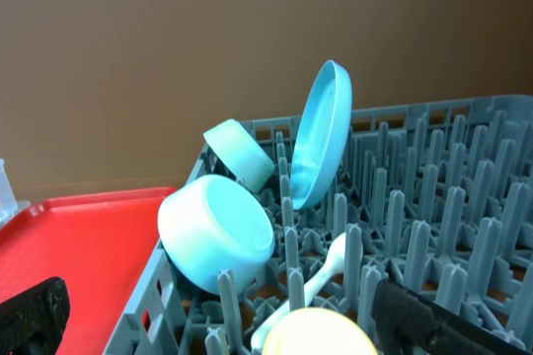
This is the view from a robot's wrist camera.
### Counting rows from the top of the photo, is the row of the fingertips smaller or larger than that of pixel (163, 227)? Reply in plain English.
The row number is larger for the fingertips.

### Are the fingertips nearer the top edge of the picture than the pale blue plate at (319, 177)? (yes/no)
No.

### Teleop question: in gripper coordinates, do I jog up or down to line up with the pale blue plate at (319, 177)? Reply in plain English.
Move down.

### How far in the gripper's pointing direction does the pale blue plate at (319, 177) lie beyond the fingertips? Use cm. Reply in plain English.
22.9cm from the fingertips.

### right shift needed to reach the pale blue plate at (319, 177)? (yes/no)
yes

